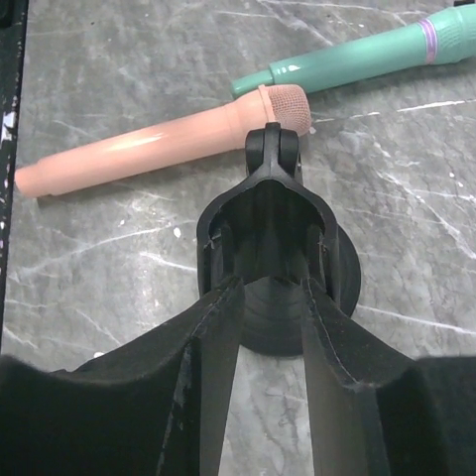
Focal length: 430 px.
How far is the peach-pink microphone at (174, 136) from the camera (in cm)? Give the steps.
Actual size ≈ 23.1 cm
Endpoints: (15, 176), (307, 104)
Size in the image = sqrt((307 - 15)^2 + (176 - 104)^2) = 301 px
Depth = focal length * actual size / size in the image = 430 * 23.1 / 301 = 33.0 cm
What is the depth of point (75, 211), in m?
0.346
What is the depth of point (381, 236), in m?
0.335
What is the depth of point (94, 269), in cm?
32.9
